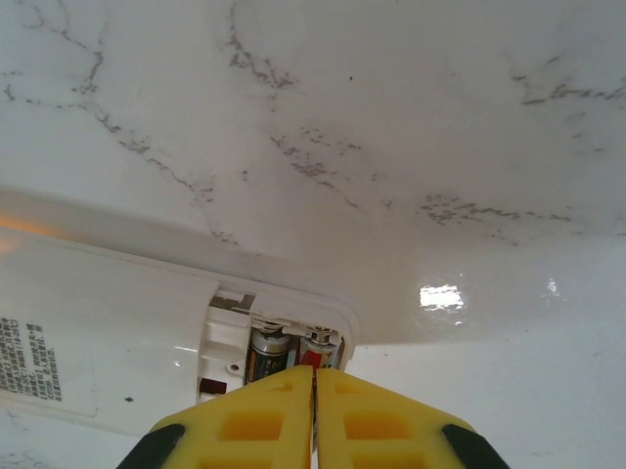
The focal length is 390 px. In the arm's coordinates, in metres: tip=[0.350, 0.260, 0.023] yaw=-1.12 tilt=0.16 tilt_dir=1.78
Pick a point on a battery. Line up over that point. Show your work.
Battery: pixel (268, 351)
Going straight down, the gripper lands at: (322, 352)
Error right in the picture: about -0.011 m
Error up in the picture: about 0.009 m
Picture right, in the arm's axes = (cos(yaw), sin(yaw)) = (cos(-1.12), sin(-1.12)) = (0.436, -0.900)
Picture up, in the arm's axes = (-sin(yaw), cos(yaw)) = (0.900, 0.436)
Move = error right * picture right + error up * picture up = -0.011 * (0.436, -0.900) + 0.009 * (0.900, 0.436) = (0.003, 0.014) m
New position = tip + move = (0.350, 0.260) + (0.003, 0.014) = (0.353, 0.274) m
Length of the move = sqrt(0.003^2 + 0.014^2) = 0.014 m
Lined up before the move (within 0.02 m)? 0.014 < 0.02, so yes
